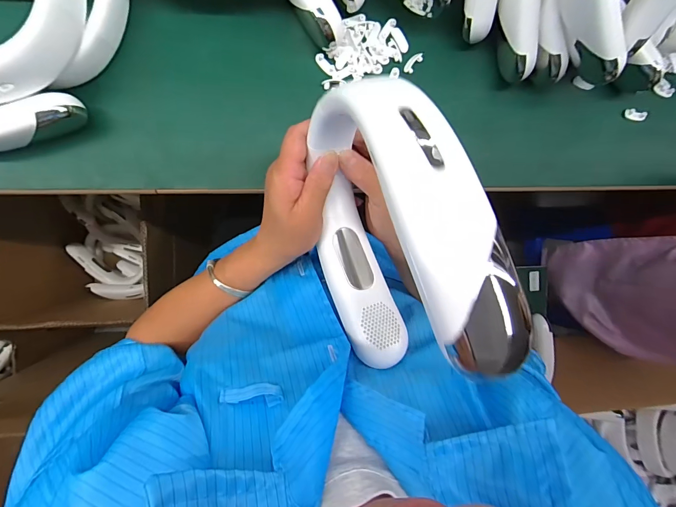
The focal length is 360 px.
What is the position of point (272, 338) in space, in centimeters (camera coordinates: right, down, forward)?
(-5.8, 7.5, 31.5)

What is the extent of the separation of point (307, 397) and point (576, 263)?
0.97 m

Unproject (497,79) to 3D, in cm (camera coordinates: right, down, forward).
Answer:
(20.4, -22.3, 45.6)

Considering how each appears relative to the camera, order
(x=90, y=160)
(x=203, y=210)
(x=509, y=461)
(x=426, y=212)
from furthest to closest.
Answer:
(x=203, y=210), (x=90, y=160), (x=509, y=461), (x=426, y=212)

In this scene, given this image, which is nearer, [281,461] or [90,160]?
[281,461]

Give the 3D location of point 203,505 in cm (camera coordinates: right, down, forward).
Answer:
(-6.3, 11.8, 16.7)

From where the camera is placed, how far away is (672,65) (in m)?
0.48

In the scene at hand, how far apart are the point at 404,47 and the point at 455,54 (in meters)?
0.07

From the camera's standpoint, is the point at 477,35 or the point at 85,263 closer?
the point at 477,35

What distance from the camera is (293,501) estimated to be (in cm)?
18.5

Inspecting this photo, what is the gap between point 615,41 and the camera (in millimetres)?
357

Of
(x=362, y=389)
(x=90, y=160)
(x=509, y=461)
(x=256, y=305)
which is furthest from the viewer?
(x=90, y=160)

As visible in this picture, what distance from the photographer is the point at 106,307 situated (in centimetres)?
95.8

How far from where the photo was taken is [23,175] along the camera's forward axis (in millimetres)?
388

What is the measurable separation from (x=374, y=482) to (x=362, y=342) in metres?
0.12

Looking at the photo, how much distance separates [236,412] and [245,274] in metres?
0.14

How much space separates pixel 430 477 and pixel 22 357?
3.338 ft

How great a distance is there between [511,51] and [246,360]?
0.43 metres

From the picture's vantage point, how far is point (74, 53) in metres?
0.34

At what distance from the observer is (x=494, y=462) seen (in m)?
0.20

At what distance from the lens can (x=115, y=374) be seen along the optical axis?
310 mm

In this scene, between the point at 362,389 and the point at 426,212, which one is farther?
the point at 362,389

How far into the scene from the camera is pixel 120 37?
0.38m
